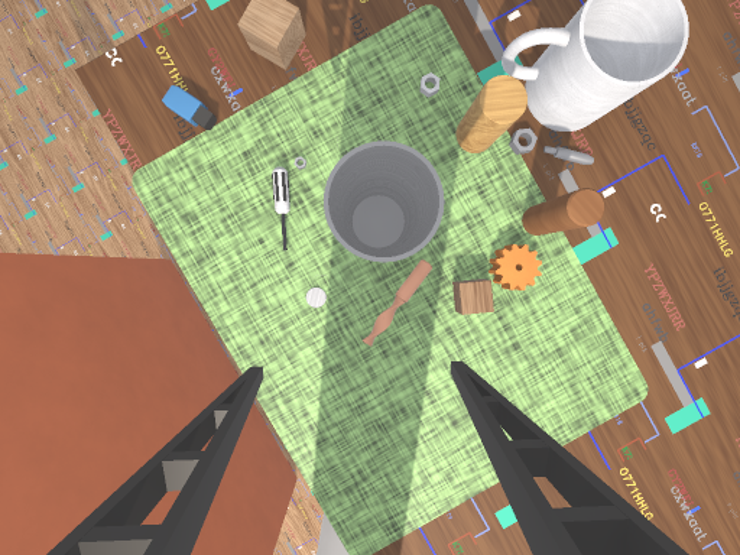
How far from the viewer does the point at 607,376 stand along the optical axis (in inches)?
14.26

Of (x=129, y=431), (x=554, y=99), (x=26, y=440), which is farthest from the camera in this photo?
(x=129, y=431)

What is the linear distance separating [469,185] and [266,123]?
0.193 m

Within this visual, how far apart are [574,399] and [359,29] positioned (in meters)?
0.394

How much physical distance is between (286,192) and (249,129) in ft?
0.230

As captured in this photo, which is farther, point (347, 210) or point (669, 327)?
point (669, 327)

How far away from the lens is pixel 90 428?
58.3cm

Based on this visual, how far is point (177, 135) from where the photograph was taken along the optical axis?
35.3cm

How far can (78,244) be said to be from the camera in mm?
1116

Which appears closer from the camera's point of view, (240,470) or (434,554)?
(434,554)

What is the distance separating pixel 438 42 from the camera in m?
0.352

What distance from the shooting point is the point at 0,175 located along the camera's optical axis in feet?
3.634

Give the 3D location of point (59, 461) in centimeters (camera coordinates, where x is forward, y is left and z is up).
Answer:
(51.4, 41.1, -24.4)

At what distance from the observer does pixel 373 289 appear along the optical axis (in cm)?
35.8

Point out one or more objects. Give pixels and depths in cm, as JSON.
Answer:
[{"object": "cylinder", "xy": [565, 213], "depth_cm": 27.9}, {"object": "cup", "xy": [383, 201], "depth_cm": 35.1}, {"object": "cube", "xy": [473, 297], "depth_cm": 33.1}, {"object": "coin", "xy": [315, 297], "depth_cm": 35.5}, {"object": "screwdriver", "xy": [281, 197], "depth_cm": 34.1}, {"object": "gear", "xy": [515, 266], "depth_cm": 33.8}]

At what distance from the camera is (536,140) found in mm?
356

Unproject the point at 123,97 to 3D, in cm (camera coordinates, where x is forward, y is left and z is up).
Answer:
(35.1, 22.3, 16.3)

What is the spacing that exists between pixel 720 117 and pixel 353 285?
1.221 feet
